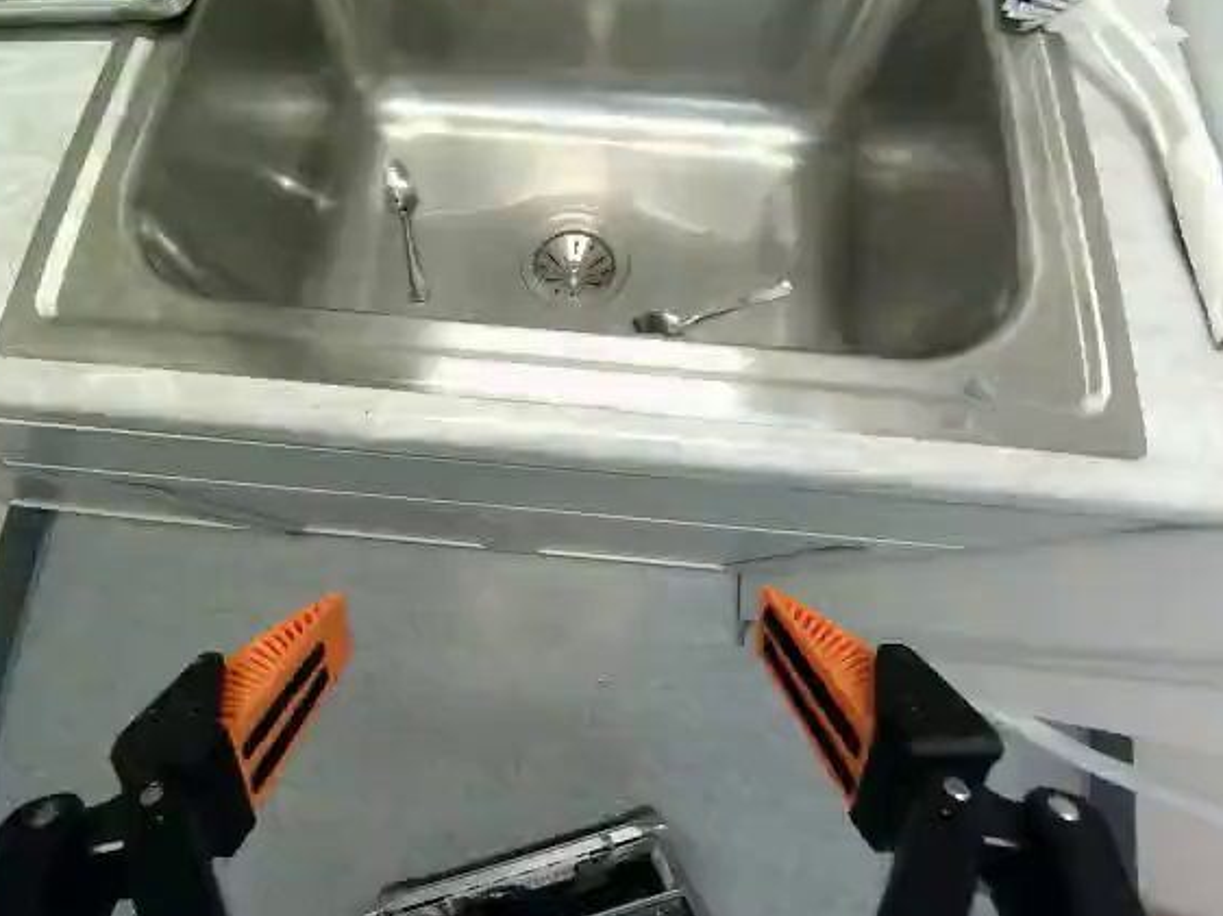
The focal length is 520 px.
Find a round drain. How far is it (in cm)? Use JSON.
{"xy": [575, 264], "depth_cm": 53.5}
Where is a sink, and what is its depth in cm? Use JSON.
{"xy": [551, 366], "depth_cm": 27.8}
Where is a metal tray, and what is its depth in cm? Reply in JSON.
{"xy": [159, 3], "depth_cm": 33.4}
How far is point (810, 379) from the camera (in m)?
0.272
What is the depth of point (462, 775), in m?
1.051
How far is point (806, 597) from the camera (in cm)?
77.9
